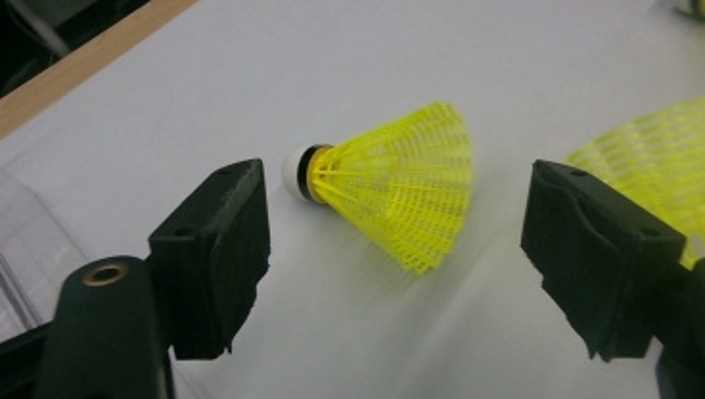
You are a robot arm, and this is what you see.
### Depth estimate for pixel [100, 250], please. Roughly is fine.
214 millimeters

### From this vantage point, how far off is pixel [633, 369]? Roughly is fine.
134 millimeters

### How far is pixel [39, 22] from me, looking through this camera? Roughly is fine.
1303 millimeters

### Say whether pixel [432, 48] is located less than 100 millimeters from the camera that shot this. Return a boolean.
False

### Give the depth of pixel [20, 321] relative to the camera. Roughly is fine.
199 millimeters

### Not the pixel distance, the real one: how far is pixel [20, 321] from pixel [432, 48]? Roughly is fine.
258 millimeters

